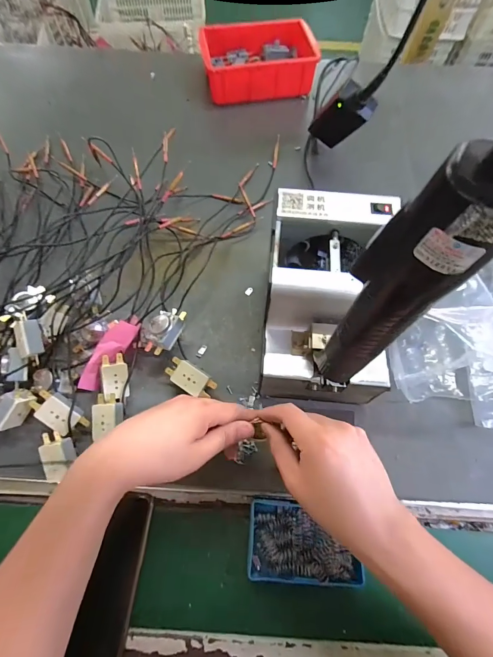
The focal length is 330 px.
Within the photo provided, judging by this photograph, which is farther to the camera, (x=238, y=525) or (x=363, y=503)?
(x=238, y=525)

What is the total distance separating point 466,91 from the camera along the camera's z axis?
646 mm

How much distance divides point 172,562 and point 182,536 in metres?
0.026

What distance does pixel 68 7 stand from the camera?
5.482 ft

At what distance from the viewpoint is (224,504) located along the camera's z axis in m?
0.368

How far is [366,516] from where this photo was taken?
237mm

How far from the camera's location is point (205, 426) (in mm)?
283

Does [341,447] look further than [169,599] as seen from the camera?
No

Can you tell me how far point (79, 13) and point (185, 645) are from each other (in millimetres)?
2535

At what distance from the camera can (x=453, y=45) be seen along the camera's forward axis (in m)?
1.454

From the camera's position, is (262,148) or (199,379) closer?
(199,379)

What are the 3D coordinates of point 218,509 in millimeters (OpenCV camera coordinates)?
(-31, 202, 367)

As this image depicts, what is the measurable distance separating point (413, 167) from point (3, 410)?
0.886 meters

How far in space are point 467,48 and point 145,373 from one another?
6.473ft

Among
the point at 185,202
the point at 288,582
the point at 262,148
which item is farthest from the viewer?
the point at 262,148

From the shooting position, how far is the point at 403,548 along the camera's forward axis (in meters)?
0.228

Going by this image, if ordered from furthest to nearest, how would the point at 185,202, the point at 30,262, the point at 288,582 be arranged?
the point at 185,202 → the point at 30,262 → the point at 288,582

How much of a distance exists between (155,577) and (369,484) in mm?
255

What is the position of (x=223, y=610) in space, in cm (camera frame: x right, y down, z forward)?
(-2.3, 28.5, 33.2)

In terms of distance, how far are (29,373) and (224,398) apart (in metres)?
0.218

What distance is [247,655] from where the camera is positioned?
12.46 inches

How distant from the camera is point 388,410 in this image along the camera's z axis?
386 millimetres

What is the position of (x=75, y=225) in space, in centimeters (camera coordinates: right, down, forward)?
(-25.3, -15.3, 48.8)
